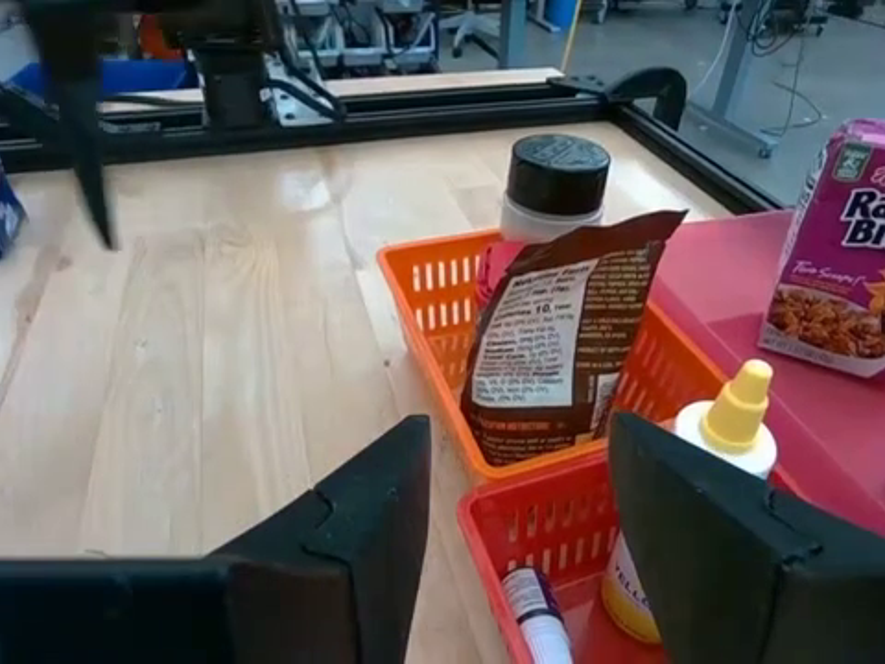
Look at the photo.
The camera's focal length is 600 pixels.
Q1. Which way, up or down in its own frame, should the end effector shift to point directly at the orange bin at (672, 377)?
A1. down

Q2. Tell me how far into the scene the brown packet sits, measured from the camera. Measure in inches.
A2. 8.5

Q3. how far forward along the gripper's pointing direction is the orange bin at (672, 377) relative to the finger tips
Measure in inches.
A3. 5.5

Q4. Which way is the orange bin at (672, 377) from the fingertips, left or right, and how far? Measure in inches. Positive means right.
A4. 3.2

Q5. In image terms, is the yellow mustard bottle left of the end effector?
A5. no

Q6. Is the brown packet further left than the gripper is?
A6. no

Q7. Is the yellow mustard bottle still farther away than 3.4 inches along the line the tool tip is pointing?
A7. no

